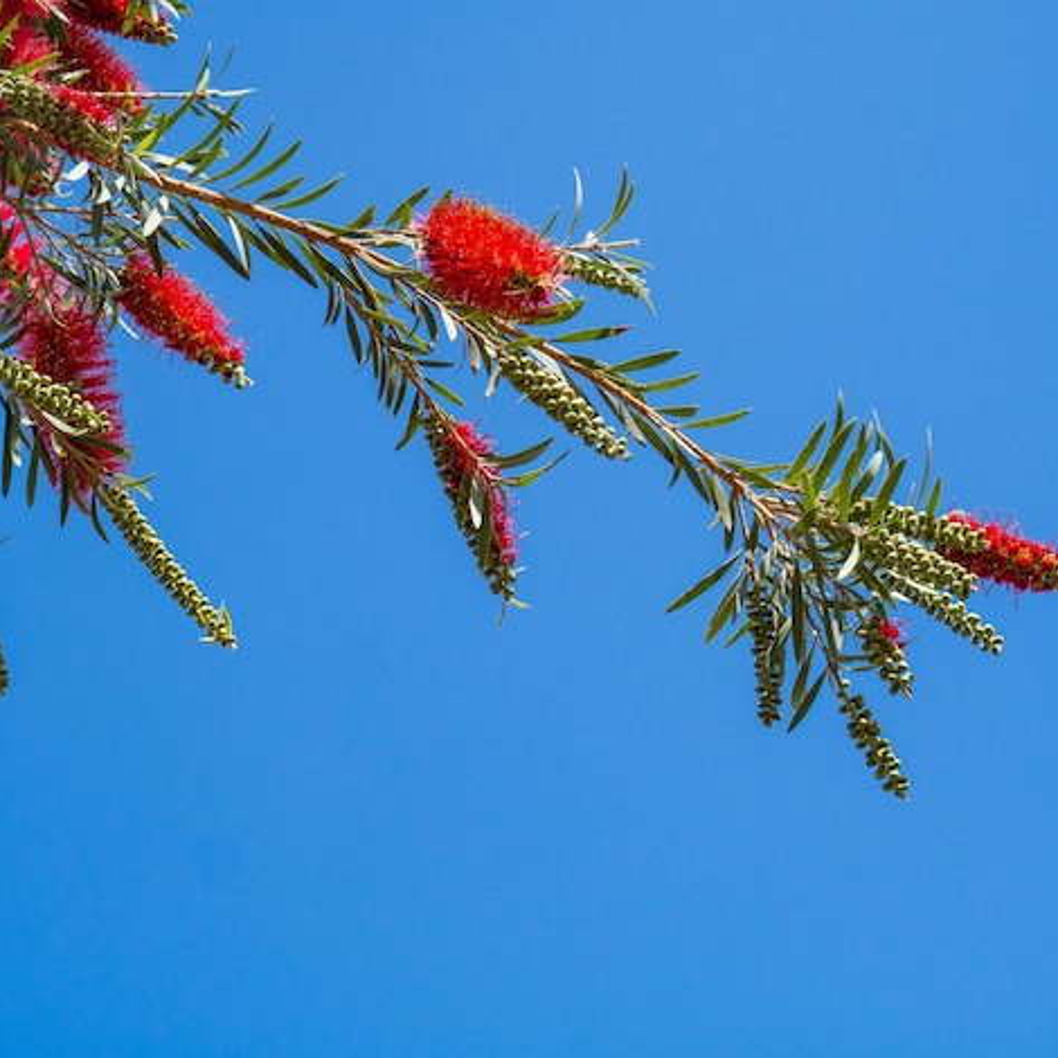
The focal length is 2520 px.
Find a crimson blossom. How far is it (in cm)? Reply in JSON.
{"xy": [489, 259], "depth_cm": 122.3}
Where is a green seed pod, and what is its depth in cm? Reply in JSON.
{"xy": [476, 505], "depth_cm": 125.9}
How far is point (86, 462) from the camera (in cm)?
126.3
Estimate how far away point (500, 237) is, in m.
1.23
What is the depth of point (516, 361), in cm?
124.4
